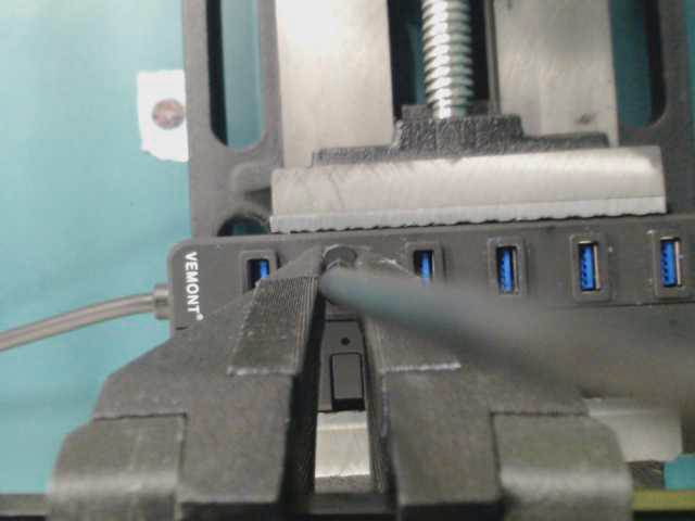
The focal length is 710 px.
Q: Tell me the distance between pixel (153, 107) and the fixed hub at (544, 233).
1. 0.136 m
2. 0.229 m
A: 1.
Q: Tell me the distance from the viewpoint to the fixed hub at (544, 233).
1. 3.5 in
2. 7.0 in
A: 2.
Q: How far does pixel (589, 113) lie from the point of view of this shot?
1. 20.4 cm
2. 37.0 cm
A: 1.
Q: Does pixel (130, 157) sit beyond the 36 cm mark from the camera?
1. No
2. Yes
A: 1.
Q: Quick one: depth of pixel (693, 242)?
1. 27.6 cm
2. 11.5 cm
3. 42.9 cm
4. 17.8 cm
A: 4.
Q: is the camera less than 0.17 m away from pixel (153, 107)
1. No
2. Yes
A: 1.
